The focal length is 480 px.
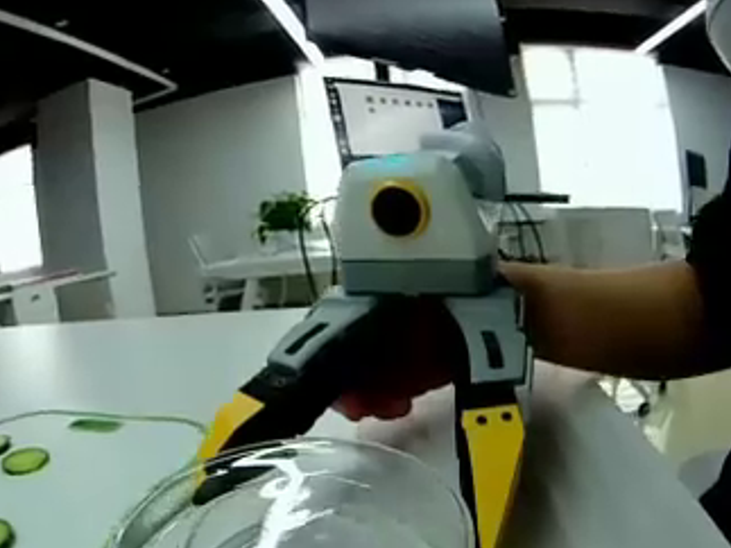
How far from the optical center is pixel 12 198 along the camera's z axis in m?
4.56

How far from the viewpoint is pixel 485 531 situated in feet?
0.39

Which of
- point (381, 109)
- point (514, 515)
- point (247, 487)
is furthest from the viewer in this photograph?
point (381, 109)

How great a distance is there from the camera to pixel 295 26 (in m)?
3.45

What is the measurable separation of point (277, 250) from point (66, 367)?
221.2cm

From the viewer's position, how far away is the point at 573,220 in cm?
272.3

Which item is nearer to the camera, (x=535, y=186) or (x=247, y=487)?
(x=247, y=487)

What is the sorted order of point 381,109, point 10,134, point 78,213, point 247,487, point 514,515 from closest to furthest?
point 247,487 < point 514,515 < point 381,109 < point 78,213 < point 10,134

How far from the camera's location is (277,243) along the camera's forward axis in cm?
286.7

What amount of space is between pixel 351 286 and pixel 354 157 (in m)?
0.69

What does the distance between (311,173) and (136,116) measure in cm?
221.8

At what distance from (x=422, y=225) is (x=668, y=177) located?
5358 millimetres

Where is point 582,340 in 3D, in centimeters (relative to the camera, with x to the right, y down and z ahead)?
(15.1, 4.1, 30.4)

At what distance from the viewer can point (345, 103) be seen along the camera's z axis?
90.3 cm

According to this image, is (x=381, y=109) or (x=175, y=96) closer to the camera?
(x=381, y=109)

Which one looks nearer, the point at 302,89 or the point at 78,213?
the point at 78,213

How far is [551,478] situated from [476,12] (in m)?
1.10

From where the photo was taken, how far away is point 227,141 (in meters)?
4.80

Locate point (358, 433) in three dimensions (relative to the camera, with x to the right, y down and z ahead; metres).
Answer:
(-0.003, 0.098, 0.285)

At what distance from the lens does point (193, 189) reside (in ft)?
15.97

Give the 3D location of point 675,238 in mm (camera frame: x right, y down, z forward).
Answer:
(3005, -439, 3914)

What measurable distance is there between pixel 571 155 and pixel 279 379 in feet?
16.50

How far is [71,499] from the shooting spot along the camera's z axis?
190mm
